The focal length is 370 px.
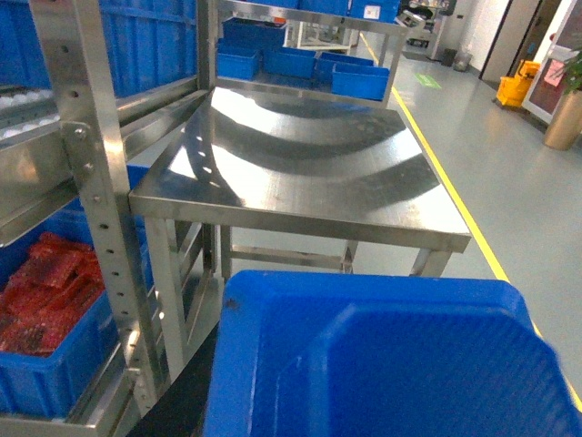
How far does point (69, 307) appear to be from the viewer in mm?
841

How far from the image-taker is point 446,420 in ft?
0.35

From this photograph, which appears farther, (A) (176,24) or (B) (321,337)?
(A) (176,24)

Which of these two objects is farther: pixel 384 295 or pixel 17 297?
pixel 17 297

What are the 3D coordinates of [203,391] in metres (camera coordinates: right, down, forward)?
(-0.036, 0.060, 0.136)

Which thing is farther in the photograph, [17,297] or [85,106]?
[17,297]

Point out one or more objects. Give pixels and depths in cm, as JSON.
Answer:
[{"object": "blue plastic bin", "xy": [45, 383], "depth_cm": 63.1}]

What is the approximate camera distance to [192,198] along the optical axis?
0.57 metres

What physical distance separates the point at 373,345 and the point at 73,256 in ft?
3.42

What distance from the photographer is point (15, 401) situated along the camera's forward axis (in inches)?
25.84

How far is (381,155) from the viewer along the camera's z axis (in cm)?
81.2

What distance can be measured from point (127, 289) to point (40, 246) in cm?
52.0

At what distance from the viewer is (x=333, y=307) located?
122mm

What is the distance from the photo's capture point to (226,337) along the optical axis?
0.12 m

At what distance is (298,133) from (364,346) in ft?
2.62

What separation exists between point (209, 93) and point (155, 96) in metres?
0.30

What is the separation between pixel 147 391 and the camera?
82.0 cm

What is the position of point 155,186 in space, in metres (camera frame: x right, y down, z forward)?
(-0.228, -0.067, 0.586)
